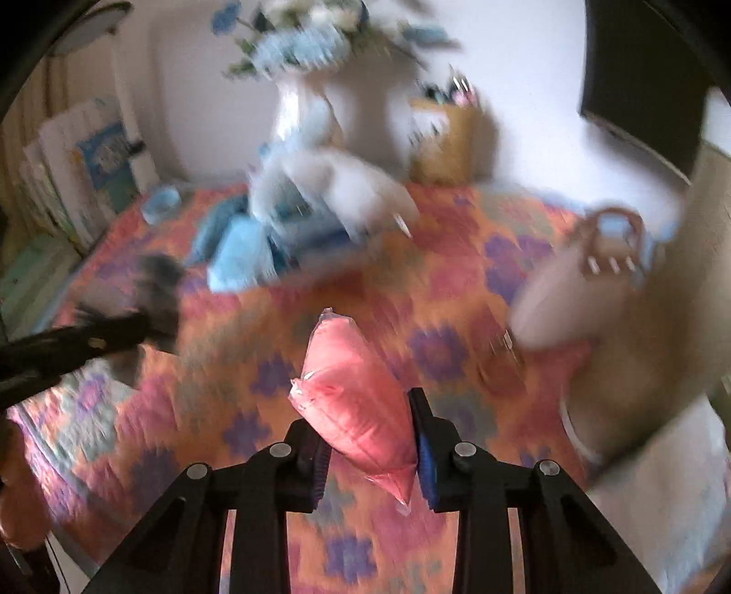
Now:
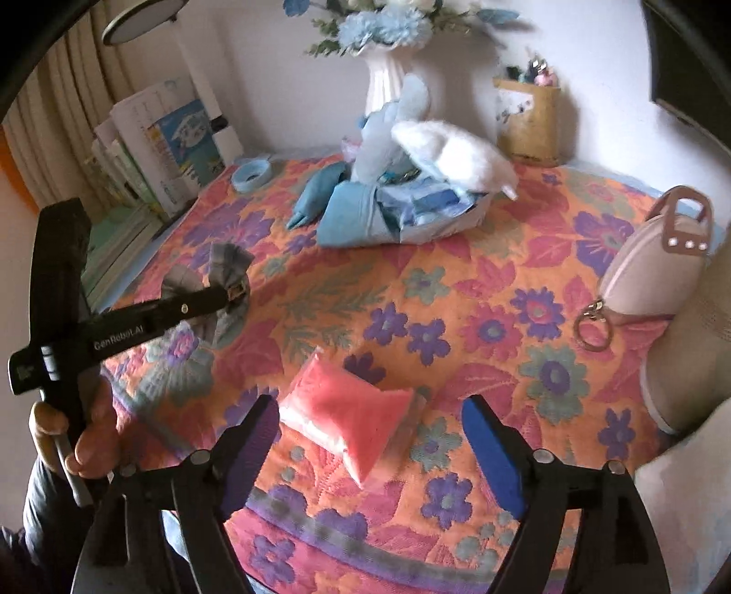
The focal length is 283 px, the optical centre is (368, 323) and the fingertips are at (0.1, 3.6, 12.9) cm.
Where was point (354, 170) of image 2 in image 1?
[252, 204]
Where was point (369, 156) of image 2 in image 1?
[265, 190]
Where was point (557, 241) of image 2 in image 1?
[464, 270]
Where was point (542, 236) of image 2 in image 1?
[447, 265]
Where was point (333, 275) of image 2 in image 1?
[223, 322]
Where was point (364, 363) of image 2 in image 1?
[251, 420]
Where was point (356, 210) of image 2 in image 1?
[247, 249]
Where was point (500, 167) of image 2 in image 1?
[394, 200]
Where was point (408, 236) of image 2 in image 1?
[295, 278]
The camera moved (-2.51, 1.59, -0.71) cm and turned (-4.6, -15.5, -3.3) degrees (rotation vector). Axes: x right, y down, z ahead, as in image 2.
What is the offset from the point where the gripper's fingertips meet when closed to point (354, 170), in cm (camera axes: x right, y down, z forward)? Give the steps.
In image 1: (252, 204)
Lens distortion: too large to triangulate
Depth ≈ 25.7 cm
Right of the camera ≈ -1.4 cm
Down from the camera ≈ -15.6 cm
Offset = (right, down, depth) - fingertips = (-1.4, -15.6, 25.7) - (0.1, 3.6, 12.9) = (-1.5, -19.2, 12.8) cm
Would closing now pinch that exact spot? no
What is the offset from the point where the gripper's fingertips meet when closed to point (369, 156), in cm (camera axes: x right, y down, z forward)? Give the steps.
In image 1: (265, 190)
Lens distortion: too large to triangulate
Depth ≈ 22.1 cm
Right of the camera ≈ 0.1 cm
Down from the camera ≈ -15.0 cm
Offset = (right, down, depth) - fingertips = (0.1, -15.0, 22.1) - (0.1, 3.6, 12.9) = (0.0, -18.6, 9.2) cm
Would closing now pinch that exact spot? no
